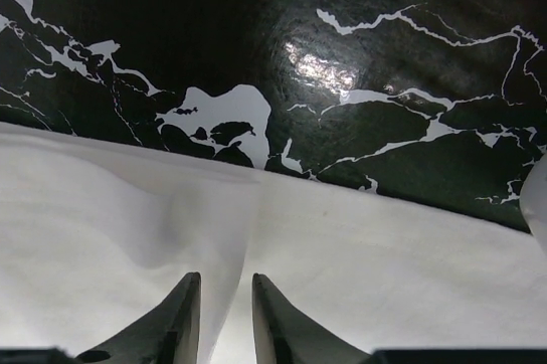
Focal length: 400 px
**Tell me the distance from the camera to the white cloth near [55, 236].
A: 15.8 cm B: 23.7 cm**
A: 15.8 cm

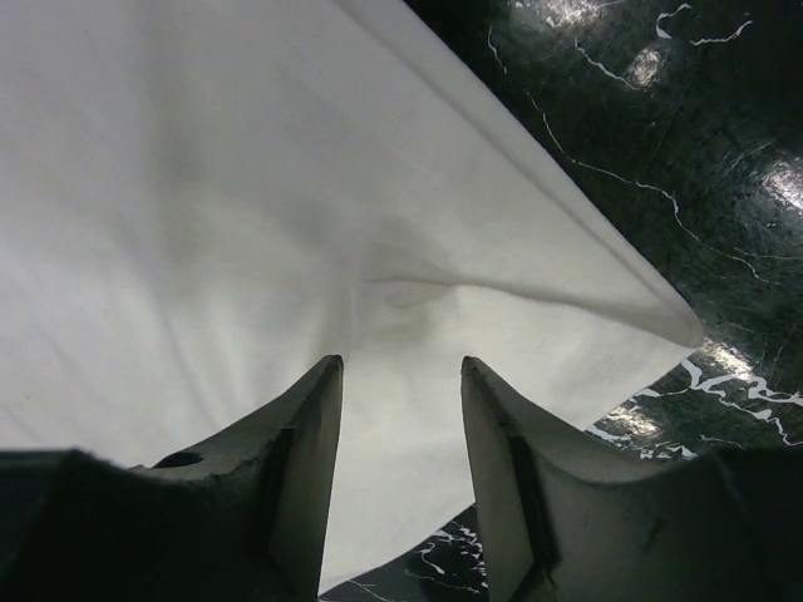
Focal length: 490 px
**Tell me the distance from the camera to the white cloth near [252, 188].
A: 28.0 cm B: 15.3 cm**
B: 15.3 cm

